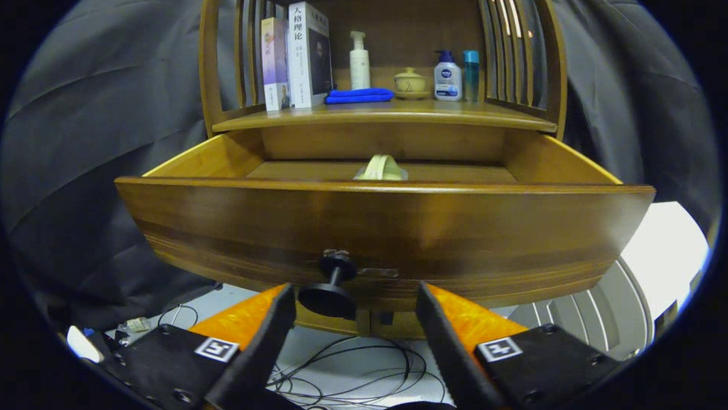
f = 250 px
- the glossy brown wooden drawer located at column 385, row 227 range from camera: 14.0 cm.
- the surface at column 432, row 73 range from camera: 53.1 cm.
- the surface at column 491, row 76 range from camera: 46.5 cm.
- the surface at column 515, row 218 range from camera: 12.7 cm.
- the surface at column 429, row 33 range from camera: 46.8 cm.
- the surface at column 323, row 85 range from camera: 47.9 cm.
